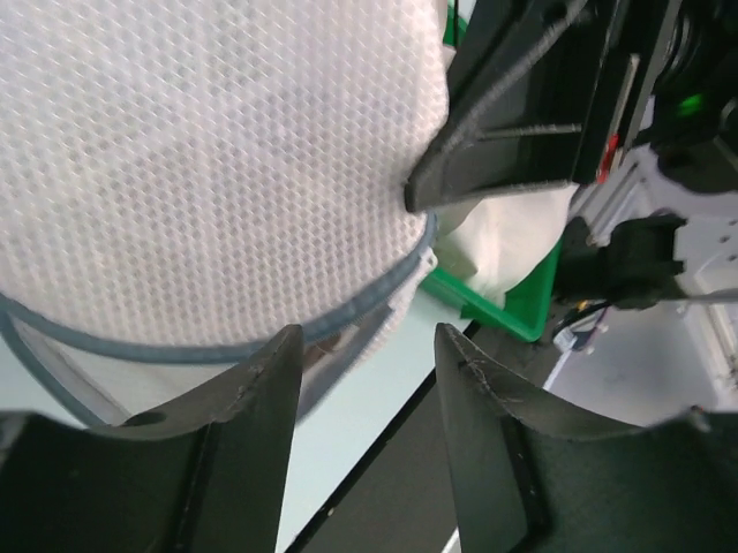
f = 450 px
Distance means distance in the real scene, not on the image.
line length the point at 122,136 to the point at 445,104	10.0 cm.
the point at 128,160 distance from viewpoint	13.2 cm.
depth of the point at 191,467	6.0 cm.
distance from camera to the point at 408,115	14.4 cm.
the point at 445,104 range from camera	15.0 cm.
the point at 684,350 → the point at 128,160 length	88.6 cm.
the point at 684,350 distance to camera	75.3 cm.
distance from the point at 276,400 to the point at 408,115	9.6 cm.
